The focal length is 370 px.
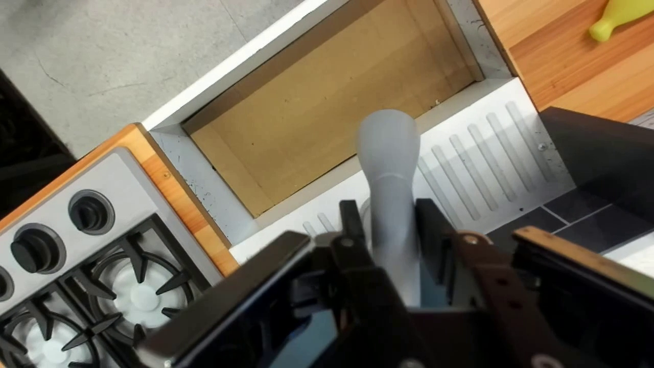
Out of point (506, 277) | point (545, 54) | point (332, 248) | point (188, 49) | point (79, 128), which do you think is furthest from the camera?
point (79, 128)

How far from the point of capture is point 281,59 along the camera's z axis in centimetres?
42.8

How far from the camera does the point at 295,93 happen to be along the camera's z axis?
443mm

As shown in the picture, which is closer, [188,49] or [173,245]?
[173,245]

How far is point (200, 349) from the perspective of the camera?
0.080 metres

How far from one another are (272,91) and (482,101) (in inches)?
9.10

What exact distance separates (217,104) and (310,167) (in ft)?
0.445

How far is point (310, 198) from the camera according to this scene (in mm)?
401

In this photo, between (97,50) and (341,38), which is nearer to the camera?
(341,38)

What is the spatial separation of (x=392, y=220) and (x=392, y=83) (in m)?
0.316

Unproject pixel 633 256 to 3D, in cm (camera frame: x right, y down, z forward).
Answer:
(20.6, 4.8, 25.1)

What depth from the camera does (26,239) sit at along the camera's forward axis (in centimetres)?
39.1

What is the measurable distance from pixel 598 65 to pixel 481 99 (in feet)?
0.314

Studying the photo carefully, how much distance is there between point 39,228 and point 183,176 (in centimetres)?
15.8

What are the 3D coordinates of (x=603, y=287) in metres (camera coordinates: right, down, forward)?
(0.074, 0.027, 0.100)

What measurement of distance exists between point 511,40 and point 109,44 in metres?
0.965

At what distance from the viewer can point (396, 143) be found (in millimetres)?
194

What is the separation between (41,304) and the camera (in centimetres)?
41.2

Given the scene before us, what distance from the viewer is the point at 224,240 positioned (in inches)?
16.17

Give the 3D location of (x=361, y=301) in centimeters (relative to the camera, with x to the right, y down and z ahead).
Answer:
(0.9, 2.9, 9.4)

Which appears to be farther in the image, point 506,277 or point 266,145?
point 266,145

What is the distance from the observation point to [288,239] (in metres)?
0.122

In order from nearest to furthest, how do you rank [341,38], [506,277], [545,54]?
[506,277] → [545,54] → [341,38]
